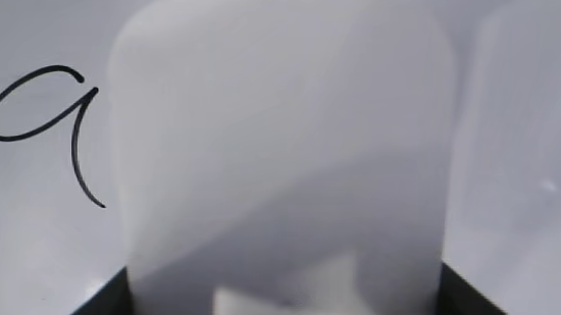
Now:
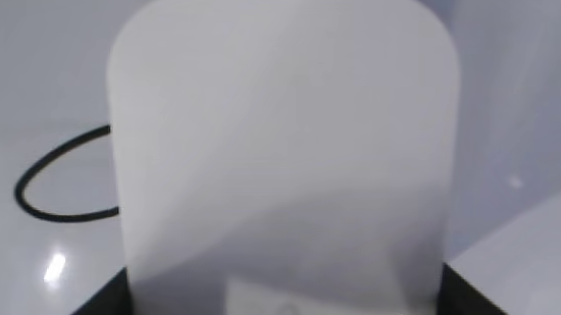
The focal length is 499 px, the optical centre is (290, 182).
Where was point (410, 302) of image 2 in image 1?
moved
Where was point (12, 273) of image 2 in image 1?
out of view
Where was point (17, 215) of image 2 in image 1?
out of view
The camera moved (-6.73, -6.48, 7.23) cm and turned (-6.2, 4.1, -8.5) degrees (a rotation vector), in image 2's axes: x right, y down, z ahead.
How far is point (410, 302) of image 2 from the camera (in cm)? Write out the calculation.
In image 1: it moved, so can't triangulate
Depth ≈ 9.7 cm
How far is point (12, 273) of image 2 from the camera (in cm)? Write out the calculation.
In image 1: out of view, so can't triangulate
Depth ≈ 13.1 cm
